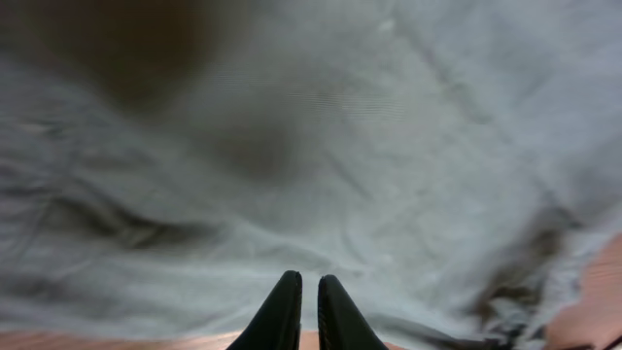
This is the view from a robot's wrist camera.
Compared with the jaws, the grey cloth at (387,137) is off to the right.
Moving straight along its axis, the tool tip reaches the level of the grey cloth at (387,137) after 9.1 cm.
